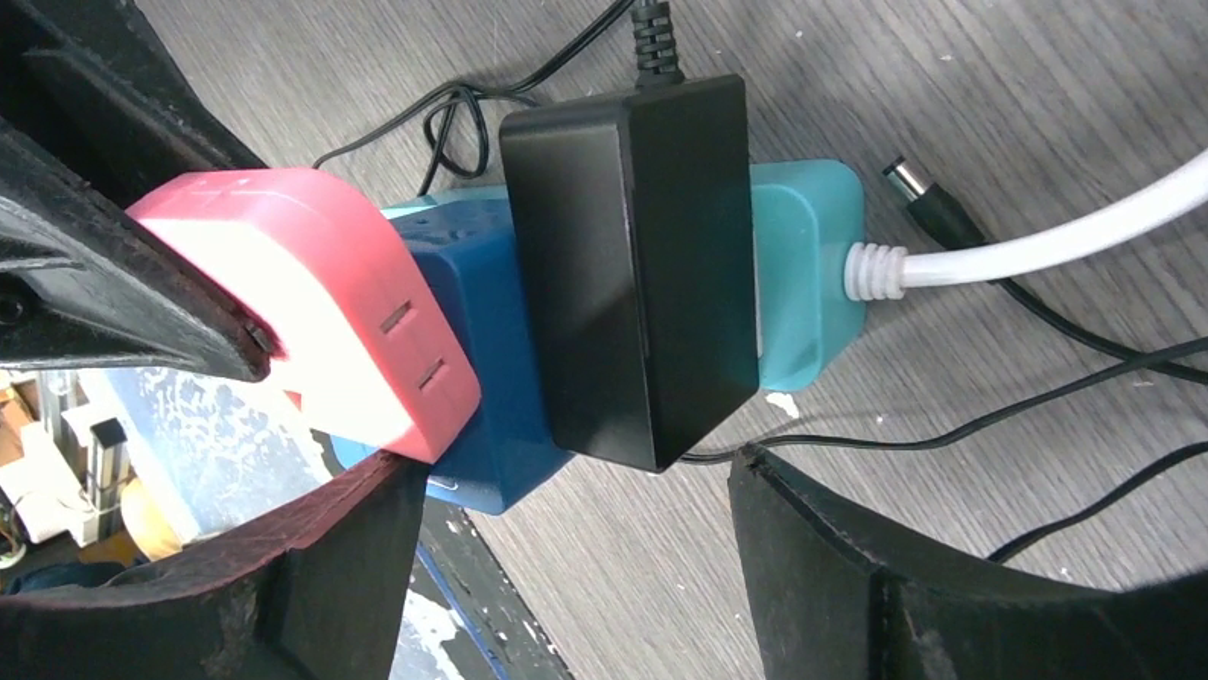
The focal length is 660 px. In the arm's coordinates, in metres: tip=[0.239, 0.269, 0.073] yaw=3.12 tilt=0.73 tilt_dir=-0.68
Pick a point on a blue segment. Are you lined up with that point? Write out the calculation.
Blue segment: at (502, 457)
Going straight down, the gripper lands at: (578, 452)
Offset right in the picture ~ -0.004 m
Offset up in the picture ~ 0.008 m
Picture right, in the arm's axes = (cos(yaw), sin(yaw)) = (cos(3.12), sin(3.12)) = (-1.000, 0.022)
Picture up, in the arm's axes = (-sin(yaw), cos(yaw)) = (-0.022, -1.000)
Move = offset right * picture right + offset up * picture up = -0.004 * (-1.000, 0.022) + 0.008 * (-0.022, -1.000) = (0.004, -0.008) m
Target = tip + move = (0.239, 0.269) + (0.004, -0.008) = (0.243, 0.261) m
Distance to move = sqrt(0.004**2 + (-0.008)**2) = 0.009 m
Lined up (within 0.02 m)? 0.009 < 0.02, so yes
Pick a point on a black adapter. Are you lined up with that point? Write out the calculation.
Black adapter: at (629, 183)
Going straight down, the gripper lands at: (578, 452)
Offset right in the picture ~ 0.017 m
Offset up in the picture ~ 0.062 m
Picture right, in the arm's axes = (cos(yaw), sin(yaw)) = (cos(3.12), sin(3.12)) = (-1.000, 0.022)
Picture up, in the arm's axes = (-sin(yaw), cos(yaw)) = (-0.022, -1.000)
Move = offset right * picture right + offset up * picture up = 0.017 * (-1.000, 0.022) + 0.062 * (-0.022, -1.000) = (-0.018, -0.062) m
Target = tip + move = (0.239, 0.269) + (-0.018, -0.062) = (0.221, 0.207) m
Distance to move = sqrt((-0.018)**2 + (-0.062)**2) = 0.065 m
Lined up (within 0.02 m)? 0.065 >= 0.02, so no
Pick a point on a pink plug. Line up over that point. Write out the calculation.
Pink plug: at (279, 231)
Going straight down, the gripper lands at: (578, 452)
Offset right in the picture ~ -0.013 m
Offset up in the picture ~ 0.060 m
Picture right, in the arm's axes = (cos(yaw), sin(yaw)) = (cos(3.12), sin(3.12)) = (-1.000, 0.022)
Picture up, in the arm's axes = (-sin(yaw), cos(yaw)) = (-0.022, -1.000)
Move = offset right * picture right + offset up * picture up = -0.013 * (-1.000, 0.022) + 0.060 * (-0.022, -1.000) = (0.012, -0.060) m
Target = tip + move = (0.239, 0.269) + (0.012, -0.060) = (0.251, 0.209) m
Distance to move = sqrt(0.012**2 + (-0.060)**2) = 0.061 m
Already lined up (within 0.02 m)? 0.061 >= 0.02, so no
